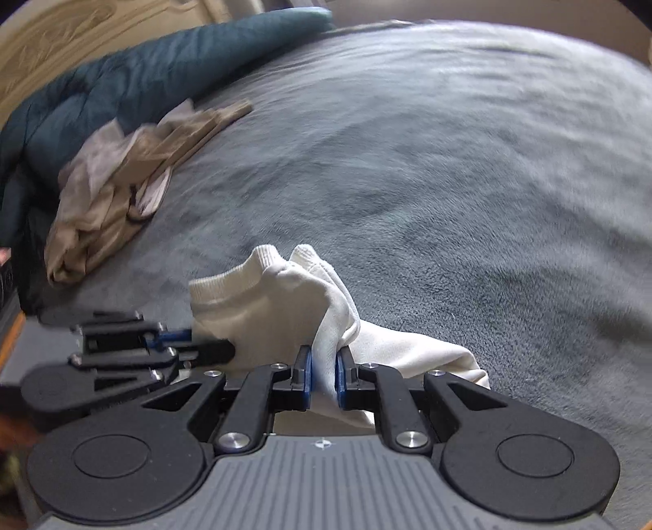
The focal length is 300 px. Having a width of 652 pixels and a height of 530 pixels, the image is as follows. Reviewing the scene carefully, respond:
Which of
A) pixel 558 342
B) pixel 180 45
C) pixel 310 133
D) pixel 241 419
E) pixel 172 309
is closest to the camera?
pixel 241 419

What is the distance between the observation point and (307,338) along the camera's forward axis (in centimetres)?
15.3

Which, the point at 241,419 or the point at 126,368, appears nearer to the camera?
the point at 241,419

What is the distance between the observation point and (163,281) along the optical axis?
1.043 feet

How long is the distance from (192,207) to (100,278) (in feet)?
0.66

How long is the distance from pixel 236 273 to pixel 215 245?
16.2 cm

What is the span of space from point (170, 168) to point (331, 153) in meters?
0.36

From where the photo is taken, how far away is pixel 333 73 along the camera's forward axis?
53.3cm

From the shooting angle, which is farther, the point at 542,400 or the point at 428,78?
the point at 428,78

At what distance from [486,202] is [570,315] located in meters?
0.12

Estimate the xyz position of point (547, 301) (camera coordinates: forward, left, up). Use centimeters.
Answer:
(16.9, -15.4, -1.4)

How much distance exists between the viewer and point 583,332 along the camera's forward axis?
0.480ft

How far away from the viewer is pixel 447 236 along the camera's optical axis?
22.8cm

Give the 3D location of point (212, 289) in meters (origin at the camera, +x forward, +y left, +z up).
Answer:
(0.180, 0.069, -0.005)

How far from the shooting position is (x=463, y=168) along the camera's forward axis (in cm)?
26.1

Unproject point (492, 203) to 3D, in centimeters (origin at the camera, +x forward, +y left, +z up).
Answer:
(22.9, -14.6, 6.7)

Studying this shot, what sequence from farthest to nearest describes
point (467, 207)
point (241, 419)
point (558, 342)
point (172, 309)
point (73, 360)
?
point (172, 309) > point (467, 207) > point (558, 342) > point (73, 360) > point (241, 419)

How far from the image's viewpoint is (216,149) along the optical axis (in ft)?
1.57

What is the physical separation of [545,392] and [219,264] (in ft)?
0.99

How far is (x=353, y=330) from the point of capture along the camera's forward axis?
139 millimetres

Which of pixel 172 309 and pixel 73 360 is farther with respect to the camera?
pixel 172 309

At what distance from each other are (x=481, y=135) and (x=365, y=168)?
0.469ft

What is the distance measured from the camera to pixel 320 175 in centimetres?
32.8
